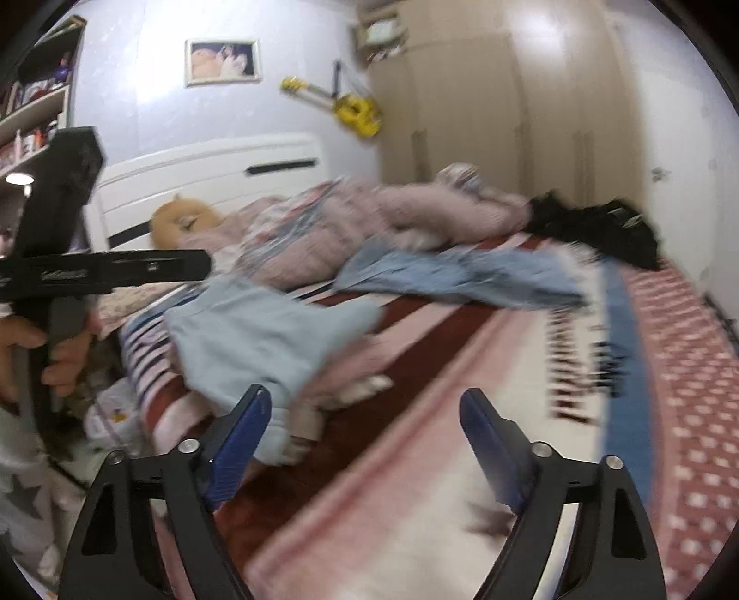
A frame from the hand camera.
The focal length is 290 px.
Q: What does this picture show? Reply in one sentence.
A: It shows a bedroom seen past two dark gripper fingers, with clothes and rumpled bedding lying on a bed, a yellow guitar and a framed picture on the wall, and tall wardrobe doors behind.
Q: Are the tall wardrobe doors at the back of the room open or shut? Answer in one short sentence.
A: The wardrobe doors are shut.
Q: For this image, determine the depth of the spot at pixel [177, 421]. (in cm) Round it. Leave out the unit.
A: 33
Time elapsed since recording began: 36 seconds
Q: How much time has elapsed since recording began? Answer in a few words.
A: 36 seconds
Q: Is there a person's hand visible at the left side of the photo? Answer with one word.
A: Yes
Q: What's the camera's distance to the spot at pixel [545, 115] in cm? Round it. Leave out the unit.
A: 127
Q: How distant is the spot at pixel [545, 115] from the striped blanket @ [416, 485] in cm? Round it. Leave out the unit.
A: 218
